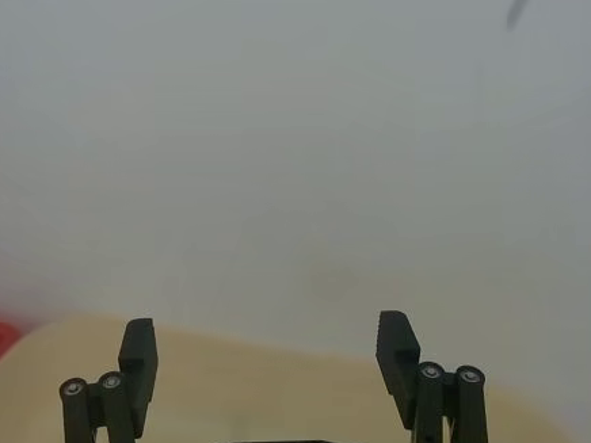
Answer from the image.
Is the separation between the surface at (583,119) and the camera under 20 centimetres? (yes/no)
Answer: no
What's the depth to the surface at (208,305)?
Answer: It's 36.9 centimetres away.
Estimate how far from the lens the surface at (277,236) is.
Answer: Roughly 33.8 centimetres from the viewpoint.
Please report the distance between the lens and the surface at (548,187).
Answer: That's 30.3 centimetres.
